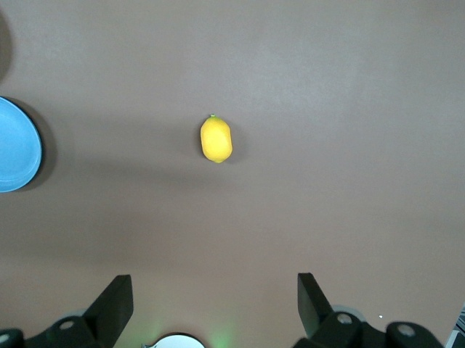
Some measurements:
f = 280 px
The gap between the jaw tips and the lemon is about 37.9cm.
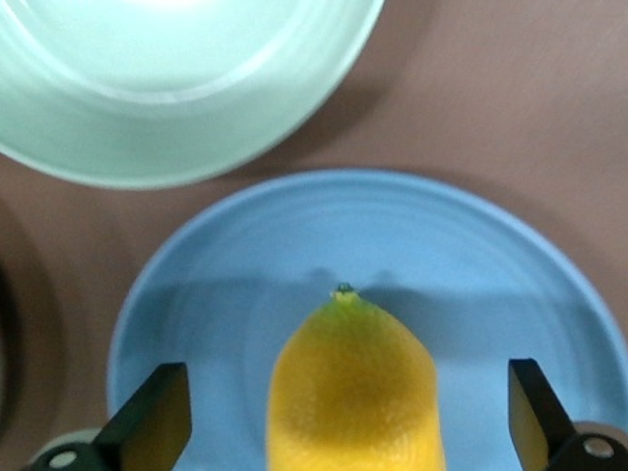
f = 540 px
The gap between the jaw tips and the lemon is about 1.1cm.
